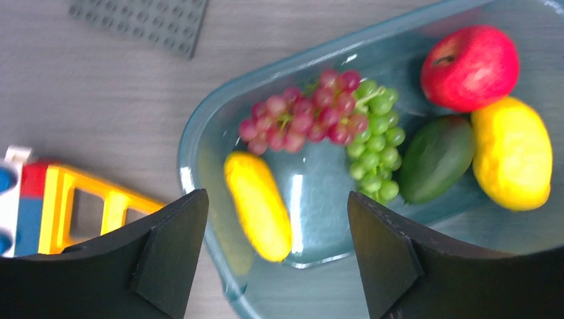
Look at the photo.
> If the image were displayed upside down on a monitor, which of the dark green fruit at pixel (441,149) or the red apple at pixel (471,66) would a viewer see further up the screen?
The dark green fruit
> After rotating the image 180 degrees, does the yellow fruit at pixel (249,179) appear to the left of the red apple?
No
> Cutting the photo along a vertical line between the red apple and the yellow fruit at pixel (249,179), which half, right or left, would the red apple end up in?
Right
